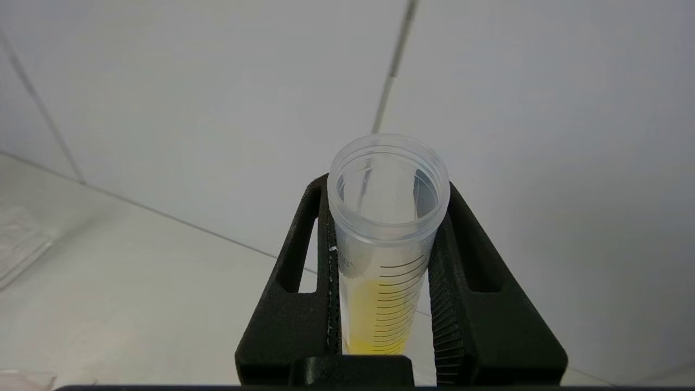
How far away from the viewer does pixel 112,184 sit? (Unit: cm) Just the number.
49.9
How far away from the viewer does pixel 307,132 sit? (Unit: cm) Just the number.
31.9
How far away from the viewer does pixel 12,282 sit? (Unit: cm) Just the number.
41.2
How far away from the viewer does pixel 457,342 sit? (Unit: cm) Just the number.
7.6
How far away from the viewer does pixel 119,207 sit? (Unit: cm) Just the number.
51.0
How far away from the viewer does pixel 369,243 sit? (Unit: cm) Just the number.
9.6
